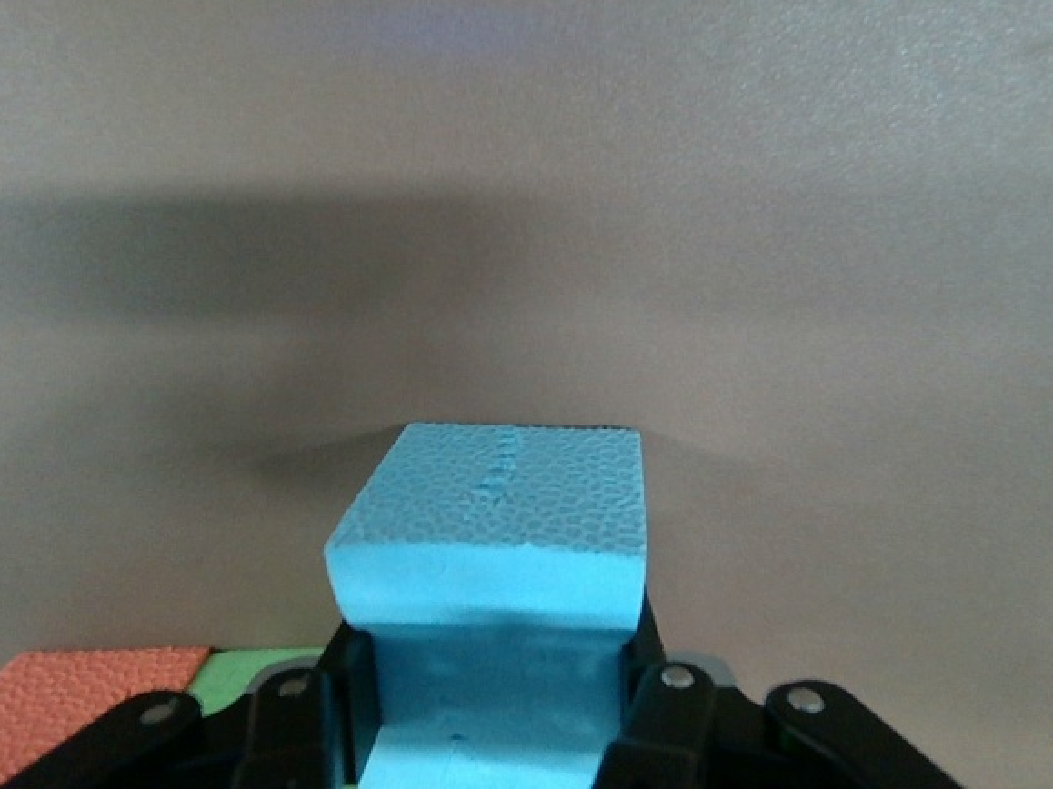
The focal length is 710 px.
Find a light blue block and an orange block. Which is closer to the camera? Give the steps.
Light blue block: at (486, 553), depth ≈ 12.0 cm
Orange block: at (42, 697), depth ≈ 18.9 cm
Depths: 12.0 < 18.9
Answer: light blue block
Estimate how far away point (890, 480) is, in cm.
18.1
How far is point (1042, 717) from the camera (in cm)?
19.9
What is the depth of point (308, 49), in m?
0.157
